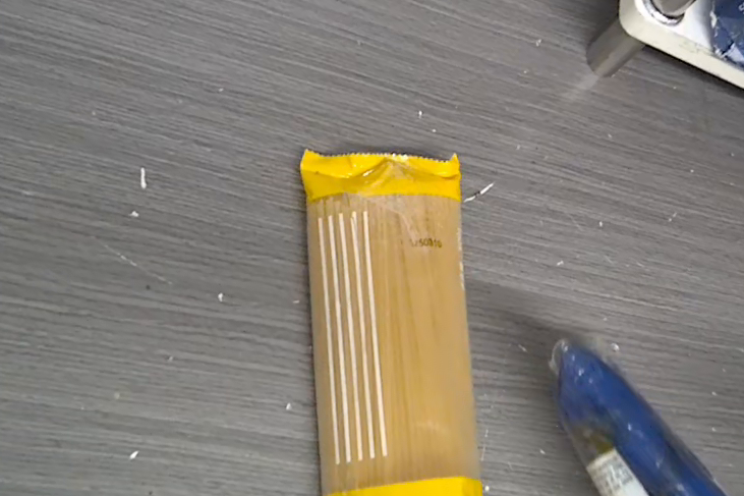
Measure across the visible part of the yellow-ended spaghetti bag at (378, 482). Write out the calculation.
True size ≈ 6.8 cm
Edge pixels: (323, 486), (478, 475)
Size in pixels = √((478 - 323)² + (486 - 475)²) = 155 px
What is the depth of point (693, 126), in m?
0.49
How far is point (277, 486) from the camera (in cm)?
30.5
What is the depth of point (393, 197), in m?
0.35
